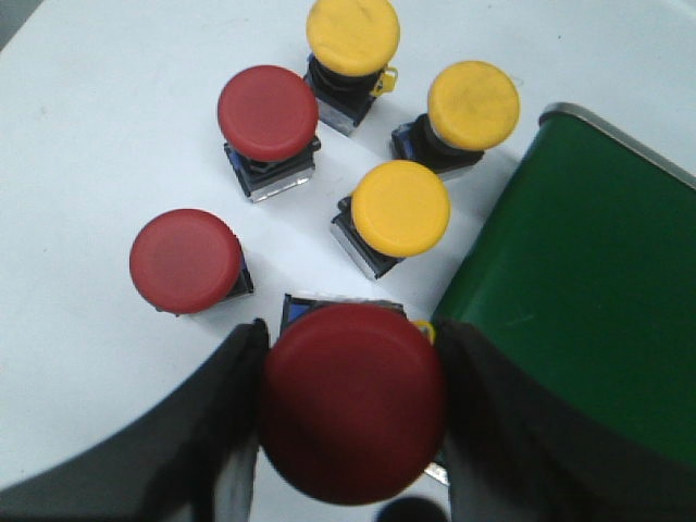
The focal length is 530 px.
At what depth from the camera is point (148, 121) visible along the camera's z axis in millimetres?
273

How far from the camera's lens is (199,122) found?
10.88 inches

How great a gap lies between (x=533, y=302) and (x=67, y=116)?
236mm

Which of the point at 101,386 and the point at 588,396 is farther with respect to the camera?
the point at 101,386

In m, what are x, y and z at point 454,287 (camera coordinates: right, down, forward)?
(0.042, 0.020, 0.213)

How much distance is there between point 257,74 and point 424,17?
14.0 cm

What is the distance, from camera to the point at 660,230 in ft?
0.727

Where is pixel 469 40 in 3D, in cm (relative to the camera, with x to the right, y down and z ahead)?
(6.8, -11.1, 30.4)

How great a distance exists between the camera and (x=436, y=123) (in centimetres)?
21.4

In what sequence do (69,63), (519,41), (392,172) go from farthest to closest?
(519,41) → (69,63) → (392,172)

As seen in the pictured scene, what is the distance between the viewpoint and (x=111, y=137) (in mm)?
269

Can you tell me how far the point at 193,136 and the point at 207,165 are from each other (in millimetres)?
17

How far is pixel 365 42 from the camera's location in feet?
0.705

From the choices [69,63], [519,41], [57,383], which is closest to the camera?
[57,383]

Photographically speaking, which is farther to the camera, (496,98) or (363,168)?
(363,168)

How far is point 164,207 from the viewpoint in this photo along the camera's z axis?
26.7 centimetres

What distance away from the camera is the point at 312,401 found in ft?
0.337

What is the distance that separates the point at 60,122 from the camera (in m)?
0.267

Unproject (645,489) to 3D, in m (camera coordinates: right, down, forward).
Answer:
(0.033, 0.028, 0.060)

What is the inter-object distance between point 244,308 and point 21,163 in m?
0.129

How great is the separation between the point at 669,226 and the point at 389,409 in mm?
177

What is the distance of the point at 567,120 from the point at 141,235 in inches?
6.92

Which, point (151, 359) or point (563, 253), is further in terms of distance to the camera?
point (151, 359)
